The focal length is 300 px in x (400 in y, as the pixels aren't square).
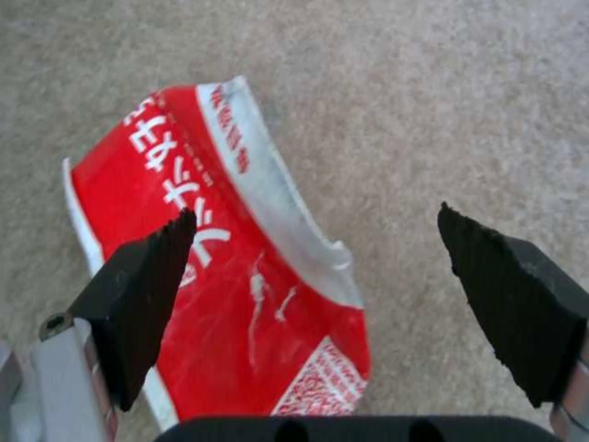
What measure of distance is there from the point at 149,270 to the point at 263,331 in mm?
54

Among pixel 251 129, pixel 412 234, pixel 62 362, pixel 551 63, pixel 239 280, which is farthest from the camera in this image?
pixel 551 63

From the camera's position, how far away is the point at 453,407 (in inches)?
6.00

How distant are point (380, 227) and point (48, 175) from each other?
19.0 centimetres

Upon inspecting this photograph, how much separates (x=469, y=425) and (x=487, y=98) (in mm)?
235

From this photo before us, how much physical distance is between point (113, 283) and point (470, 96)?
0.813 ft

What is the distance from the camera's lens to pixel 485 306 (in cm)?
9.8

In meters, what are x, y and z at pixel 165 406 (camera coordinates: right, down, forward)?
(-0.053, 0.057, 0.122)

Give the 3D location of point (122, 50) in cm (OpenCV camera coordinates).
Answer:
(-11.6, -8.6, 19.9)

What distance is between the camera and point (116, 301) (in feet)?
0.240

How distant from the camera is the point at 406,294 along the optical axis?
0.553 feet

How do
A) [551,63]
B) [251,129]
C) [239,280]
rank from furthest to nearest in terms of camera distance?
[551,63] → [239,280] → [251,129]

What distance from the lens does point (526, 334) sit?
82mm

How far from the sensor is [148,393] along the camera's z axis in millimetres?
123

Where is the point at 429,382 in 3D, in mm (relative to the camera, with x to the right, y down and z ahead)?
(70, 63, 155)

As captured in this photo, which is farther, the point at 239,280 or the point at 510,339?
the point at 239,280

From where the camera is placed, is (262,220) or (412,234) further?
(412,234)

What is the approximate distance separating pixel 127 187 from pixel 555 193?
268 millimetres

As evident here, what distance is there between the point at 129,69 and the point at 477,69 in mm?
256

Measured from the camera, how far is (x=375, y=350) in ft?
0.514

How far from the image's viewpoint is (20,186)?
0.161 m

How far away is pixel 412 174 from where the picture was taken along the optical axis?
0.643 feet

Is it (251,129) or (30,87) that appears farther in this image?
(30,87)
